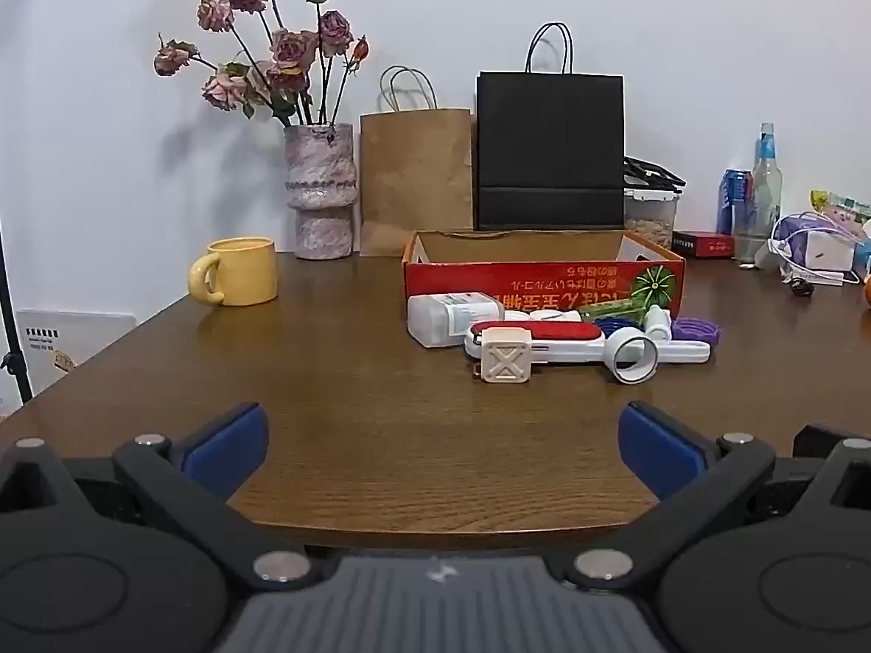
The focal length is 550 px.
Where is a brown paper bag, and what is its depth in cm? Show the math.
Location: (417, 155)
Edges: (359, 160), (471, 160)
Size in pixels = 471 - 359 = 112 px
Actual size ≈ 20.7 cm
Depth = focal length · actual size / size in pixels = 550 · 20.7 / 112 = 101.7 cm
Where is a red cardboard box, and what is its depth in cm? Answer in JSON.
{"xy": [523, 268], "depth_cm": 60.2}
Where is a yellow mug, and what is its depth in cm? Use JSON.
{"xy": [241, 265], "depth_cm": 67.9}
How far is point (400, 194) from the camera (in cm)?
98.3
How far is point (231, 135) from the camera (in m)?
1.03
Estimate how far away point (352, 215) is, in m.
1.00
